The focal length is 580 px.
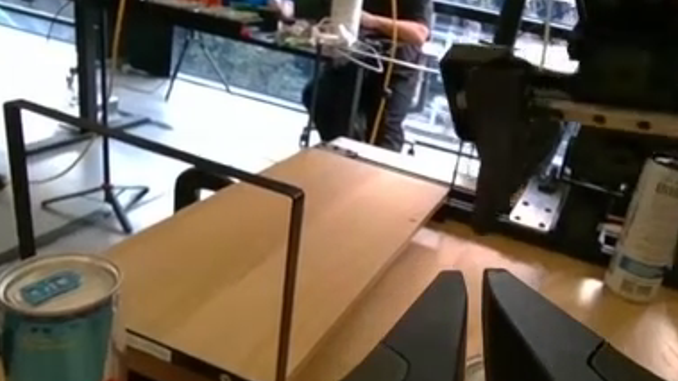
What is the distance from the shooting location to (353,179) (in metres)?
0.68

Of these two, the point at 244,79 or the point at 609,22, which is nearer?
the point at 609,22

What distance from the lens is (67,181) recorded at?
259.2 centimetres

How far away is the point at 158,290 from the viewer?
0.44m

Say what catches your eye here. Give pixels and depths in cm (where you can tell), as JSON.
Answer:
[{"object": "shelf", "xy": [276, 249]}, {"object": "table", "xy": [240, 29], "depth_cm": 224.2}]

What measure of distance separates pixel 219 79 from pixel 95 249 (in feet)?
6.20

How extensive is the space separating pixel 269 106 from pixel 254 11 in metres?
1.42

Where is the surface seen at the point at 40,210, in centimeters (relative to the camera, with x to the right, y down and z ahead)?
(-112.0, 7.4, 234.7)

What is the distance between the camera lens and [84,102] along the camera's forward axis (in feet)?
8.96

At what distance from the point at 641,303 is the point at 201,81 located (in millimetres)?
3566

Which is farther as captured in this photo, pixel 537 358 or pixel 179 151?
pixel 179 151

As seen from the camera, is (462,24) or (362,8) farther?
(462,24)

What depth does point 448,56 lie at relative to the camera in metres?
0.28

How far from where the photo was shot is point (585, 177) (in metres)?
0.63

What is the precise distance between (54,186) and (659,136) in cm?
262.4

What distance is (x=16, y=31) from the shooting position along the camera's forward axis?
415.7 cm

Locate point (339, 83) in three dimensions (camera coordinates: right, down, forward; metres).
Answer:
(0.007, -0.440, 2.393)

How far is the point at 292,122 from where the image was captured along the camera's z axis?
11.848 feet
